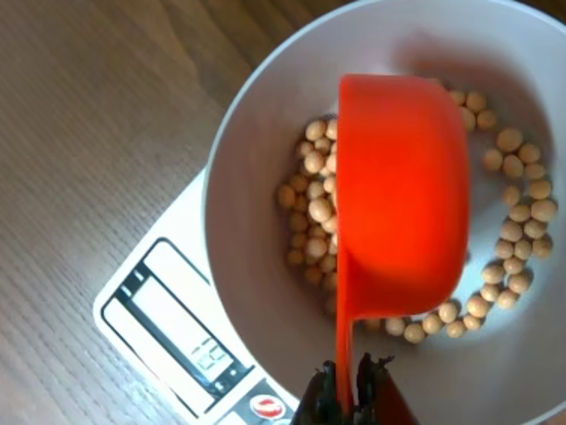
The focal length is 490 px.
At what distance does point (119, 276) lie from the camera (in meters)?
0.22

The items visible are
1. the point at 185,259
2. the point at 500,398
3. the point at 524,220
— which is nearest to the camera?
the point at 500,398

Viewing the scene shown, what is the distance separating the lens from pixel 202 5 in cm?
22.2

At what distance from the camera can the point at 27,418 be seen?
0.27 m

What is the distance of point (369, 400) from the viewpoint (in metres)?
0.07

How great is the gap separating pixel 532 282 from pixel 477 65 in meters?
0.07

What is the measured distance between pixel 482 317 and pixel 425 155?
0.09 meters

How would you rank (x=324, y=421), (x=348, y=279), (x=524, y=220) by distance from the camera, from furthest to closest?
(x=524, y=220)
(x=348, y=279)
(x=324, y=421)

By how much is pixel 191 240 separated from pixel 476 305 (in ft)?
0.38

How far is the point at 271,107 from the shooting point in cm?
14.4

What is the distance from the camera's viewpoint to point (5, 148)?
10.04 inches

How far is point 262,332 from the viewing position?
145 millimetres

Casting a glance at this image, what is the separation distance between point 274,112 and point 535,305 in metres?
0.10

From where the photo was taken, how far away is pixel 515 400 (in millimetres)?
127

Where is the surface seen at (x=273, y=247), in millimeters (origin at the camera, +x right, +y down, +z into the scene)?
(-3, 12, 166)

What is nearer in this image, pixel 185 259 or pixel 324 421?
pixel 324 421

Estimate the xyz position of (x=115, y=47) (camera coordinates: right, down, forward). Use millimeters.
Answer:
(-75, -75, 235)

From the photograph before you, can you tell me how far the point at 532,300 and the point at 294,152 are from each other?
9.3 centimetres

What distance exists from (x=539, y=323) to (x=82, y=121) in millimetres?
214

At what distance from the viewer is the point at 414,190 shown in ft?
0.33

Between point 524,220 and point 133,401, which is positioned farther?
point 133,401

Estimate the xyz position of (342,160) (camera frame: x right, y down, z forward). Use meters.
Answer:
(0.013, -0.011, 0.102)

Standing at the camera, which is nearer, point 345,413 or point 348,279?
point 345,413
